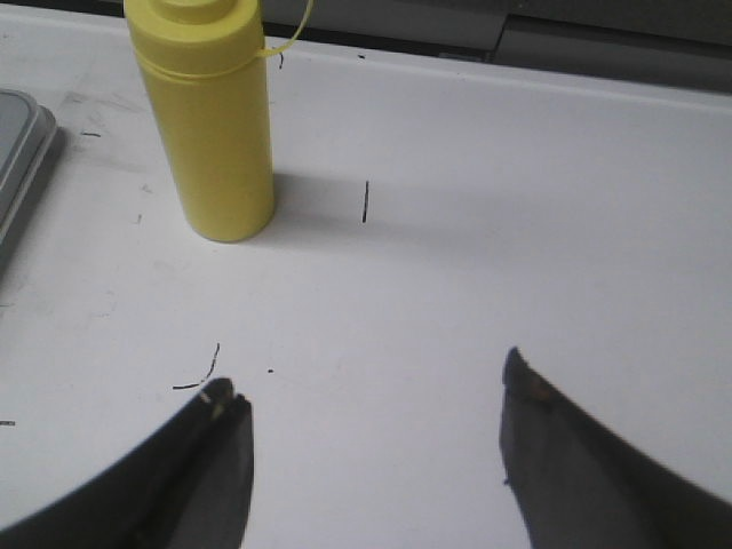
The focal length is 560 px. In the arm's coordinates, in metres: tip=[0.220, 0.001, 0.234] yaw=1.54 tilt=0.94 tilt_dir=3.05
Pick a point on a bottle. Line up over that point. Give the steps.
Bottle: pixel (199, 50)
Spot straight below the gripper: below the picture
Error right in the picture ≈ -0.071 m
Error up in the picture ≈ 0.180 m
Picture right, in the arm's axes = (cos(yaw), sin(yaw)) = (cos(1.54), sin(1.54)) = (0.031, 1.000)
Picture up, in the arm's axes = (-sin(yaw), cos(yaw)) = (-1.000, 0.031)
Move = error right × picture right + error up × picture up = -0.071 × (0.031, 1.000) + 0.180 × (-1.000, 0.031) = (-0.182, -0.065) m
Goal = tip + move = (0.220, 0.001) + (-0.182, -0.065) = (0.038, -0.064) m
Length of the move = √((-0.182)² + (-0.065)²) = 0.193 m
Already lined up (within 0.02 m)? 0.193 ≥ 0.02, so no
